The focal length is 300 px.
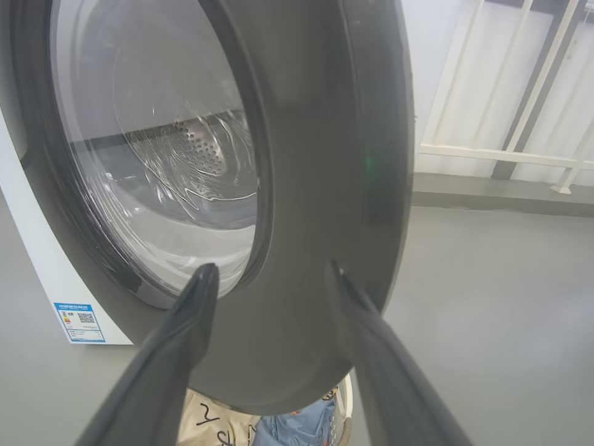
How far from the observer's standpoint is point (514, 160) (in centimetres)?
133.7

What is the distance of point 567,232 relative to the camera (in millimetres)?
1229

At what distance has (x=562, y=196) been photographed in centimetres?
136.4

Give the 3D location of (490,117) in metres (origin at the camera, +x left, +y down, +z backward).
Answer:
(-0.785, -0.428, -1.251)

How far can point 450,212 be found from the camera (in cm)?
128.5

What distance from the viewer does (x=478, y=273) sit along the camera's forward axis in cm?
92.7

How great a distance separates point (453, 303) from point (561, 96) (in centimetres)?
102.2

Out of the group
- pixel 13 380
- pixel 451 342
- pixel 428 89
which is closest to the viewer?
pixel 428 89

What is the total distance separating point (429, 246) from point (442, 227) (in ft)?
0.58

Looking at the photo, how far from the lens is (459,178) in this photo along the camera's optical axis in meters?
1.45

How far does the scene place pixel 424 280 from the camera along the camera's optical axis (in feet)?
2.86

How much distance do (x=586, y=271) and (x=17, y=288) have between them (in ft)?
5.32

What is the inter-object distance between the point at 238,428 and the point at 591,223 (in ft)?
5.41

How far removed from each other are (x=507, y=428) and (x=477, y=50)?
3.888 feet

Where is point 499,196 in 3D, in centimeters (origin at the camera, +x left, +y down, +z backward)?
(-85.0, -11.0, -131.1)

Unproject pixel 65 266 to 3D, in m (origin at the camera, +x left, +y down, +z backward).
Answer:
(0.360, 0.068, -0.453)

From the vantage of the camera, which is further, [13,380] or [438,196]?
[438,196]

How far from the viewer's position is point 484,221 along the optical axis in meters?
1.24

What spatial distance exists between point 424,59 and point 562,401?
684mm

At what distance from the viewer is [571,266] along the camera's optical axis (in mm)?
1013

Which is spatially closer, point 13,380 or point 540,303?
point 13,380

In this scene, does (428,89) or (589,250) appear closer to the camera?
(428,89)

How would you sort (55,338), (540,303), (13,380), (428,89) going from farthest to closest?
1. (540,303)
2. (55,338)
3. (13,380)
4. (428,89)
